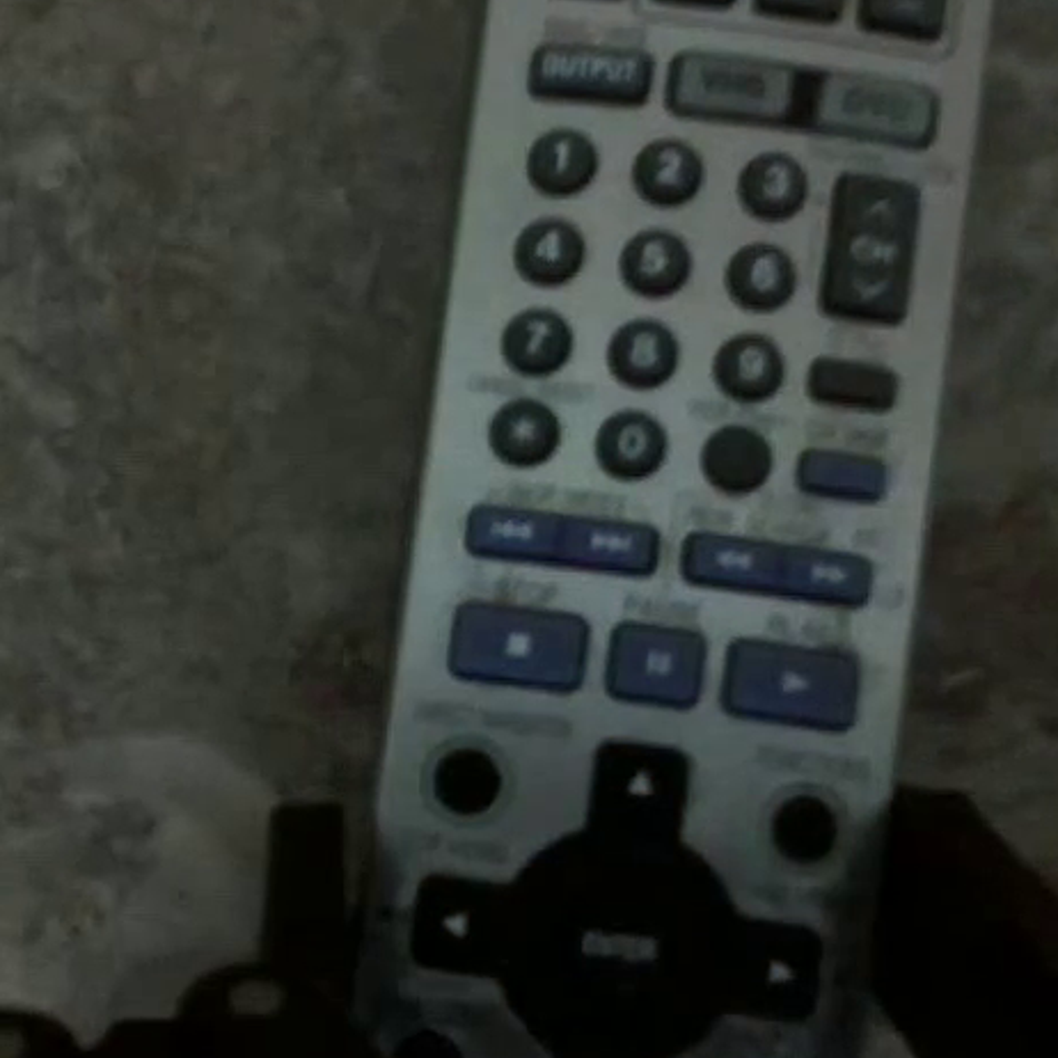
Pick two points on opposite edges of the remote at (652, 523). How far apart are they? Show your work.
Physical size ~ 4.9 cm
Opposite edges: (419, 492), (923, 559)
Size in pixels = sqrt((923 - 419)**2 + (559 - 492)**2) = 508 px
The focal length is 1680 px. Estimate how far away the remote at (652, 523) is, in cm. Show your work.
Distance from the camera = focal length * physical size / size in pixels = 1680 * 4.9 / 508 = 16.2 cm
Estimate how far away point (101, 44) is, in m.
0.190
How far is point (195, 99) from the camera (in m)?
0.189
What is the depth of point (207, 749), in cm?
18.7
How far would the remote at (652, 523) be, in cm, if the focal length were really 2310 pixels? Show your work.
Distance from the camera = focal length * physical size / size in pixels = 2310 * 4.9 / 508 = 22.3 cm
